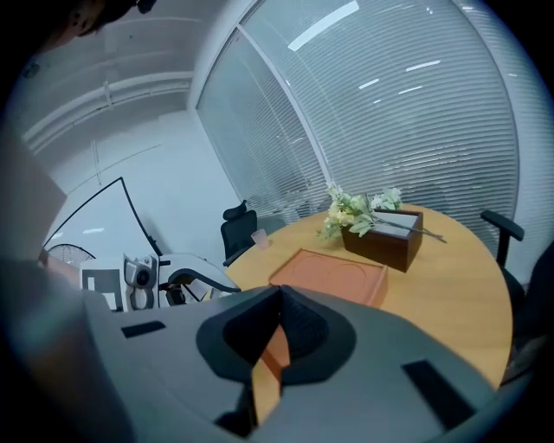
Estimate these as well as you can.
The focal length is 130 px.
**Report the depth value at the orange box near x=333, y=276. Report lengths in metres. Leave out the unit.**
0.250

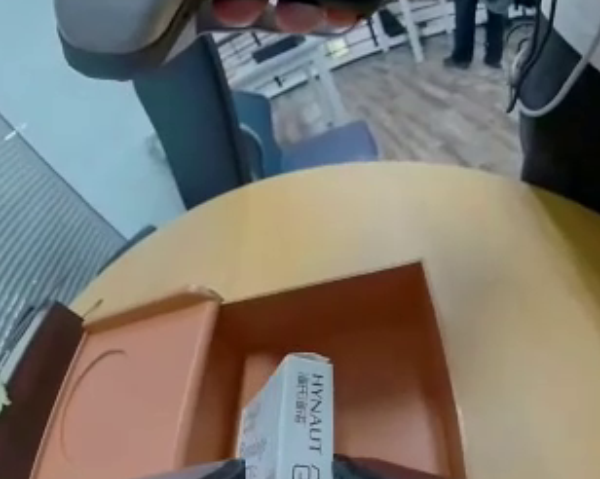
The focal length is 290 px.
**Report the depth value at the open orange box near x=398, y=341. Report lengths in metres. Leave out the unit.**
0.167

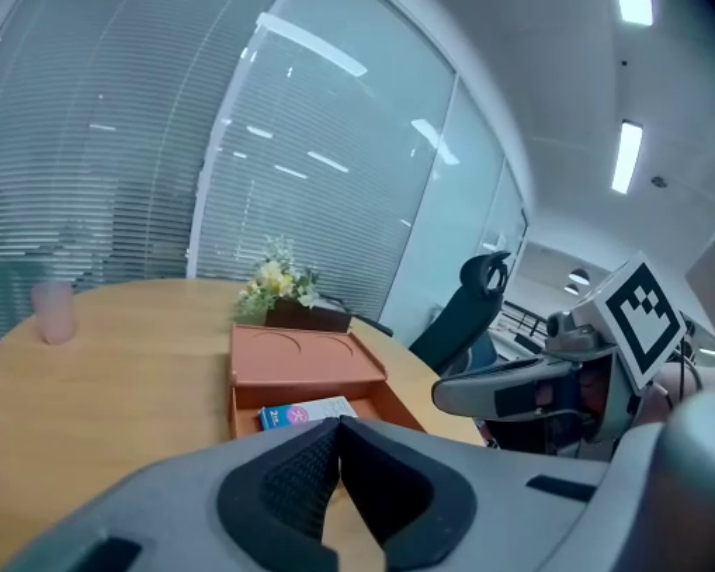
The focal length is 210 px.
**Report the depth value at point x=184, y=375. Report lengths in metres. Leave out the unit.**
0.238

